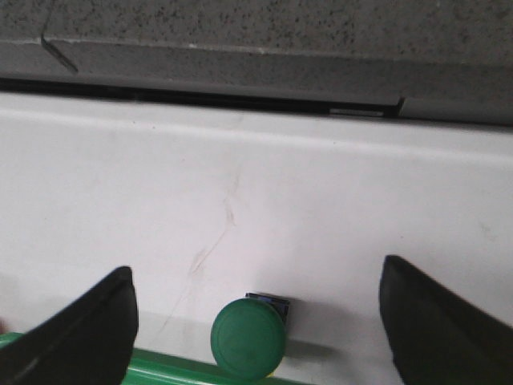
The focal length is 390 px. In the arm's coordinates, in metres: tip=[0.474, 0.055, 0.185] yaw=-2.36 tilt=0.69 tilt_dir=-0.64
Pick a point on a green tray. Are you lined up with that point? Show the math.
Green tray: at (150, 368)
Spot straight below the gripper: (293, 305)
Gap right in the picture ≈ -0.090 m
Gap up in the picture ≈ -0.035 m
Picture right, in the arm's axes = (cos(yaw), sin(yaw)) = (cos(-2.36), sin(-2.36)) = (-0.710, -0.704)
Picture up, in the arm's axes = (-sin(yaw), cos(yaw)) = (0.704, -0.710)
Move = gap right × picture right + gap up × picture up = -0.090 × (-0.710, -0.704) + (-0.035) × (0.704, -0.710) = (0.039, 0.088) m
Target = tip + move = (0.474, 0.055) + (0.039, 0.088) = (0.513, 0.143) m
Length of the move = √(0.039² + 0.088²) = 0.096 m
Lined up (within 0.02 m)? 0.096 ≥ 0.02, so no
